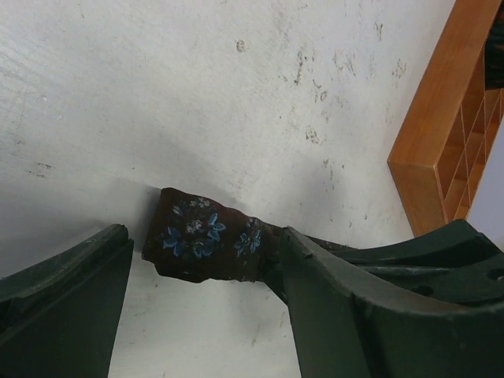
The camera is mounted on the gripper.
Quick sanity check: is the wooden tray at x=426, y=157 closer than 20 centimetres to the end effector tips?

No.

